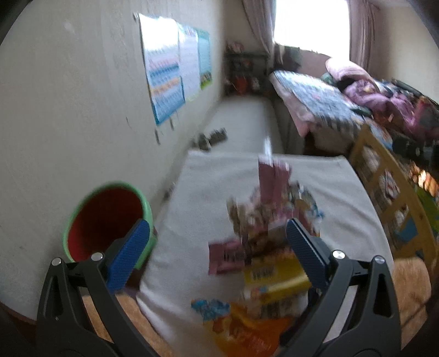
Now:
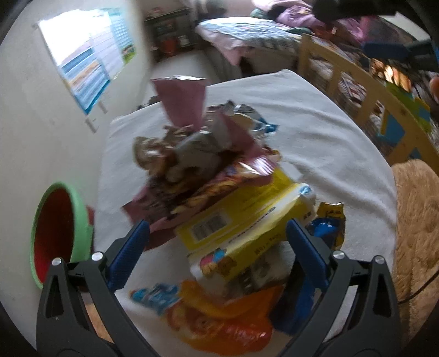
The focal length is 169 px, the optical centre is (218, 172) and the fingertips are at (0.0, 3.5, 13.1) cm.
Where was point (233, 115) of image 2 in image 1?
[299, 199]
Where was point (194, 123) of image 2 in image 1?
[276, 202]
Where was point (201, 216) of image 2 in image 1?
[261, 266]
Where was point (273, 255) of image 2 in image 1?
[295, 300]
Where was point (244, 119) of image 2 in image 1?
[305, 204]
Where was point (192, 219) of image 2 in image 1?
[255, 266]
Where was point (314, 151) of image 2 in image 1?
[342, 239]
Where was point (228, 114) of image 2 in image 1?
[296, 197]
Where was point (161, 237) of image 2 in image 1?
[231, 271]
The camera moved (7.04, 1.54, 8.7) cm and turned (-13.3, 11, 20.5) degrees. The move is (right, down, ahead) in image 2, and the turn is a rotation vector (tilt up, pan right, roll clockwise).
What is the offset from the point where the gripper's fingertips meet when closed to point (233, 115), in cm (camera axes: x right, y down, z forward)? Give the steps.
In image 1: (299, 199)
Lens distortion: too large to triangulate
Depth by eye ≈ 25.3 cm
Right of the camera ≈ 2.4 cm
Down from the camera ≈ -8.8 cm
Offset = (right, down, depth) − fingertips = (2.4, -8.8, 25.3) − (0.0, 3.5, 13.1) = (2.4, -12.3, 12.2) cm
If I closed now, would that point be between the fingertips? no
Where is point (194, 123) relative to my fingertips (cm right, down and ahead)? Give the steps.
In image 1: (276, 202)
Lens distortion: too large to triangulate
Depth by eye ≈ 18.2 cm
Right of the camera ≈ -2.7 cm
Down from the camera ≈ -5.4 cm
Offset = (right, down, depth) − fingertips = (-2.7, -5.4, 18.2) − (0.0, 3.5, 13.1) = (-2.7, -8.9, 5.1) cm
If I closed now, would that point be between the fingertips? no
